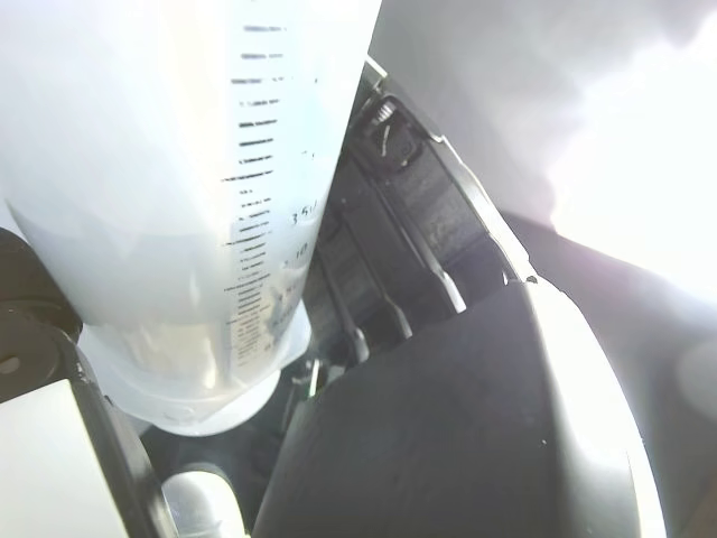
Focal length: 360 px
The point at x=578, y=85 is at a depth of 30.9 centimetres.
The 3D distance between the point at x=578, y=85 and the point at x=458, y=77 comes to 10.4 centimetres.
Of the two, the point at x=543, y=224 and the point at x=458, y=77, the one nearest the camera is the point at x=458, y=77.
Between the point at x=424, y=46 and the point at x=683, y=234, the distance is 30.0 centimetres.
